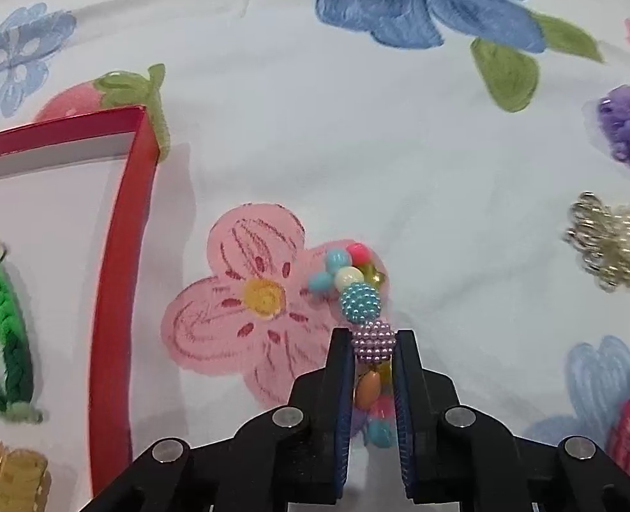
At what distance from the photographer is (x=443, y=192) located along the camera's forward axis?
6.51 inches

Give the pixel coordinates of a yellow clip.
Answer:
(8, 490)

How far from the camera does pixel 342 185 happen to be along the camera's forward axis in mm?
165

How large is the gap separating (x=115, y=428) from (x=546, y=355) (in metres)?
0.160

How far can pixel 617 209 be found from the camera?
165mm

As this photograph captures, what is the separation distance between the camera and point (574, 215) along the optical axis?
16.2 centimetres

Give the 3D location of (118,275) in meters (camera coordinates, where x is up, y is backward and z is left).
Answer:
(-0.007, -0.128, 0.071)

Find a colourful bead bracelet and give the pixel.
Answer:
(357, 299)

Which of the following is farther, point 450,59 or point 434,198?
point 450,59

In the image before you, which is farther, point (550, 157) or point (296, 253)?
point (550, 157)

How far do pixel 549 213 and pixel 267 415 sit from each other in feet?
0.515

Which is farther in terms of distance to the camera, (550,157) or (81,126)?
(550,157)

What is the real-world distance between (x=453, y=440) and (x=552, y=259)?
119 mm

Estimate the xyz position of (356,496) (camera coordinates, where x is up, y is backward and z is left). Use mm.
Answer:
(-80, -112, -11)

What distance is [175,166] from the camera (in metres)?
0.169

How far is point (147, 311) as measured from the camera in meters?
0.140

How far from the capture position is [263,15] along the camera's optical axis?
20.9cm

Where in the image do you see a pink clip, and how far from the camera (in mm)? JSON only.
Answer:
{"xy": [629, 433], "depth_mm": 112}

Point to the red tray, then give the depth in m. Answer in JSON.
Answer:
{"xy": [137, 204], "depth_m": 0.149}

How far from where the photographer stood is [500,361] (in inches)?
5.25

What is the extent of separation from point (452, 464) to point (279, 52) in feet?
0.677
